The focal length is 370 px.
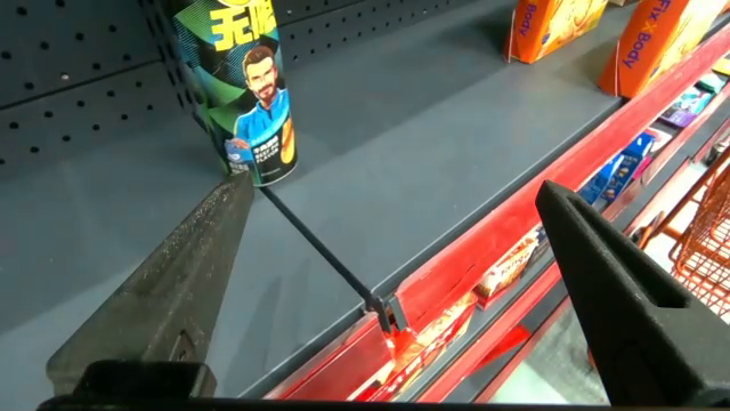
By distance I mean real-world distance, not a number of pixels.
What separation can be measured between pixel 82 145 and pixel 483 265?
36.0 cm

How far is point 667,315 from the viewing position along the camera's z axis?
7.8cm

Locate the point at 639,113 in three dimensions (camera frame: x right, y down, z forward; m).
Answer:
(0.291, -0.102, 0.398)

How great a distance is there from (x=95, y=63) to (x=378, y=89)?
25.7 cm

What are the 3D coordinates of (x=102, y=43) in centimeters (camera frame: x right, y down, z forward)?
(-21.3, -13.7, 31.6)

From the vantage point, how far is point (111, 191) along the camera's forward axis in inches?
12.35

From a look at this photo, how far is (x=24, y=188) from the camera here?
0.317m

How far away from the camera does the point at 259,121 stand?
273 millimetres

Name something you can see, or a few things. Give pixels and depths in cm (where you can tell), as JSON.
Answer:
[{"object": "shelf", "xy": [457, 126], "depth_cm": 36.6}, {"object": "red edge strip", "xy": [479, 257], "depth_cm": 28.6}, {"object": "shelved chip can", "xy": [243, 93], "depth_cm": 25.3}, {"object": "thin wire divider", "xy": [319, 247]}]

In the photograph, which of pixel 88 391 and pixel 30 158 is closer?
pixel 88 391

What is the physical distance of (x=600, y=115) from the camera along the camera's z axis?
1.243 feet

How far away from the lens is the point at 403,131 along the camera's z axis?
1.186 ft

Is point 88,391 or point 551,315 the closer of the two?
point 88,391

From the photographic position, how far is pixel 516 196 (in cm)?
30.1

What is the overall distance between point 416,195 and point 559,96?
0.217 m

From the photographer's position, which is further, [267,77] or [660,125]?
[660,125]

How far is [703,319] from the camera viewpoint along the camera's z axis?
77 millimetres

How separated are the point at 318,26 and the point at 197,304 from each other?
406 millimetres
